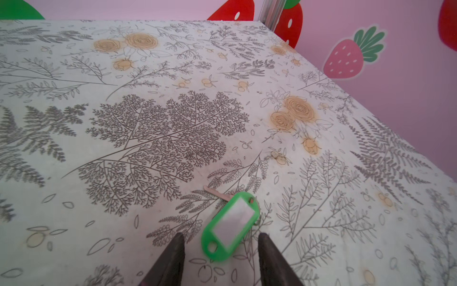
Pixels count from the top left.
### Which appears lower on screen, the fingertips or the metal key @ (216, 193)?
the fingertips

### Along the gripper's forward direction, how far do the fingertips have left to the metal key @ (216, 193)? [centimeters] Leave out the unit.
3.3

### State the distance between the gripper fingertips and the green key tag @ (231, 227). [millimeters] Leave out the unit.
16

